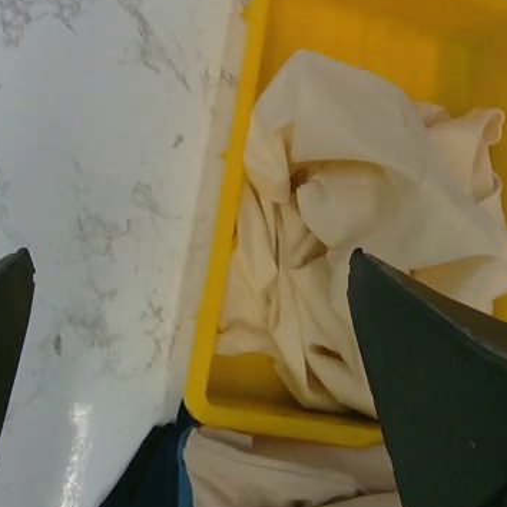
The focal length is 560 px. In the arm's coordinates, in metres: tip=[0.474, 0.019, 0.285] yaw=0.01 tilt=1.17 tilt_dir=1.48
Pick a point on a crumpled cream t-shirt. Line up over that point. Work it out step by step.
Crumpled cream t-shirt: pixel (370, 206)
Where the gripper would land: (100, 322)
Error right in the image: about 0.135 m
Error up in the image: about 0.056 m
Image right, in the arm's axes = (cos(yaw), sin(yaw)) = (cos(0.01), sin(0.01)) = (1.000, 0.010)
Image up, in the arm's axes = (-sin(yaw), cos(yaw)) = (-0.010, 1.000)
Move = error right * image right + error up * image up = 0.135 * (1.000, 0.010) + 0.056 * (-0.010, 1.000) = (0.134, 0.057) m
New position = tip + move = (0.474, 0.019) + (0.134, 0.057) = (0.608, 0.076) m
Length of the move = sqrt(0.134^2 + 0.057^2) = 0.146 m
Lined up already (within 0.02 m)? 0.146 >= 0.02, so no
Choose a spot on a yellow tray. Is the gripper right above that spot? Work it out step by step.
Yellow tray: pixel (222, 247)
Where the gripper would land: (100, 322)
Error right in the image: about 0.071 m
Error up in the image: about 0.044 m
Image right, in the arm's axes = (cos(yaw), sin(yaw)) = (cos(0.01), sin(0.01)) = (1.000, 0.010)
Image up, in the arm's axes = (-sin(yaw), cos(yaw)) = (-0.010, 1.000)
Move = error right * image right + error up * image up = 0.071 * (1.000, 0.010) + 0.044 * (-0.010, 1.000) = (0.071, 0.045) m
New position = tip + move = (0.474, 0.019) + (0.071, 0.045) = (0.545, 0.064) m
Length of the move = sqrt(0.071^2 + 0.045^2) = 0.084 m
Lined up (within 0.02 m)? 0.084 >= 0.02, so no
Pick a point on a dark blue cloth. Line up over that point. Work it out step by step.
Dark blue cloth: pixel (155, 484)
Where the gripper would land: (100, 322)
Error right in the image: about 0.038 m
Error up in the image: about -0.104 m
Image right, in the arm's axes = (cos(yaw), sin(yaw)) = (cos(0.01), sin(0.01)) = (1.000, 0.010)
Image up, in the arm's axes = (-sin(yaw), cos(yaw)) = (-0.010, 1.000)
Move = error right * image right + error up * image up = 0.038 * (1.000, 0.010) + (-0.104) * (-0.010, 1.000) = (0.039, -0.104) m
New position = tip + move = (0.474, 0.019) + (0.039, -0.104) = (0.513, -0.085) m
Length of the move = sqrt(0.039^2 + (-0.104)^2) = 0.111 m
Lined up already (within 0.02 m)? 0.111 >= 0.02, so no
